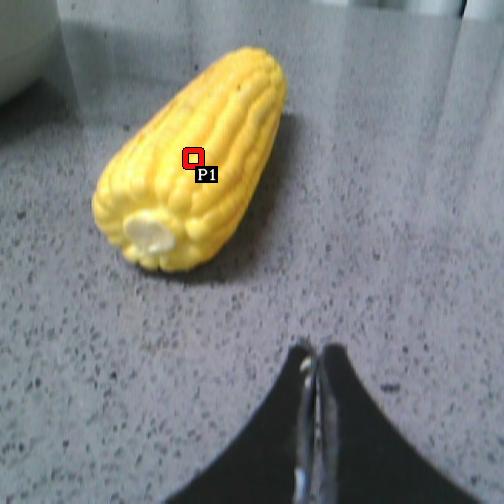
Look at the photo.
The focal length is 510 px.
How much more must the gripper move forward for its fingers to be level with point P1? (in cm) 8.1 cm along the approach axis.
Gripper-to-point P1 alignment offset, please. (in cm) 4.3 cm to the left and 3.5 cm up.
